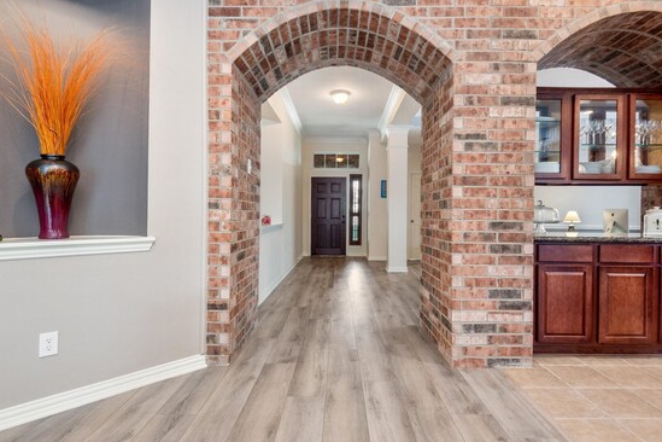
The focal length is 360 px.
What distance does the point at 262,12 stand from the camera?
228cm

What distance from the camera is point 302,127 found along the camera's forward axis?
7.09 metres

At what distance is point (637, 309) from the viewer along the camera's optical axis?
7.97 feet

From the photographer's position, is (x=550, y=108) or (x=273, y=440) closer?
(x=273, y=440)

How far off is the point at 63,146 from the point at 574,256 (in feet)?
10.5

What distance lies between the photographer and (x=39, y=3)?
2052 mm

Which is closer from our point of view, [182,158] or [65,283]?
[65,283]

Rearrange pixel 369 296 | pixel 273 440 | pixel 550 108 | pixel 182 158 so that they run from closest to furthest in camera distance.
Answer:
1. pixel 273 440
2. pixel 182 158
3. pixel 550 108
4. pixel 369 296

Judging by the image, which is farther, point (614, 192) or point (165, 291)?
point (614, 192)

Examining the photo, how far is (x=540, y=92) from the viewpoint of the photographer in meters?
2.62

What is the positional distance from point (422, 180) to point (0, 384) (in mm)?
2833

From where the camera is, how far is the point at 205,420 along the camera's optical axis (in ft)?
5.67

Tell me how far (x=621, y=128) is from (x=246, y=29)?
2803mm

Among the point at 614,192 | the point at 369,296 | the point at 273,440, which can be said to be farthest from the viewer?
the point at 614,192

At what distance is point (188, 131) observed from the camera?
2.26 meters

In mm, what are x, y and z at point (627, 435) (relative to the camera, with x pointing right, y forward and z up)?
(1318, 1593, -949)

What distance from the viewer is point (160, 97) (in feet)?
7.16

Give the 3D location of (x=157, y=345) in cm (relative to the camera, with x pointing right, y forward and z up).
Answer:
(-102, 217, -73)

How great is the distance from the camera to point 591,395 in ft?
6.37

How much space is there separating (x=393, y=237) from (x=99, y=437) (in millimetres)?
5161

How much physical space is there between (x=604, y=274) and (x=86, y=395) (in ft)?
10.5

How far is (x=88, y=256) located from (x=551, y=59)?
338 centimetres

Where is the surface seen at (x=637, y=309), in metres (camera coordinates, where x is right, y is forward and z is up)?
(2.09, 2.43, -0.60)
